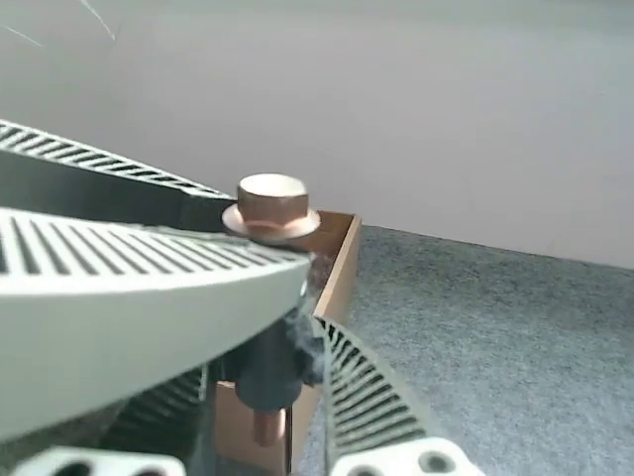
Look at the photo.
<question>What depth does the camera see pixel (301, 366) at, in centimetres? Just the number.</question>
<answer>11</answer>
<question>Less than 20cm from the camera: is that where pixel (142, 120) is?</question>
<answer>no</answer>
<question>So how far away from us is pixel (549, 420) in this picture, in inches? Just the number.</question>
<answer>11</answer>
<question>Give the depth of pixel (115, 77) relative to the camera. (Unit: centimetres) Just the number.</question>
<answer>49</answer>
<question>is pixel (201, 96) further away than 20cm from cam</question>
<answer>yes</answer>
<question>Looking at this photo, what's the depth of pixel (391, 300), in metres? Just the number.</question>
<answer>0.38</answer>
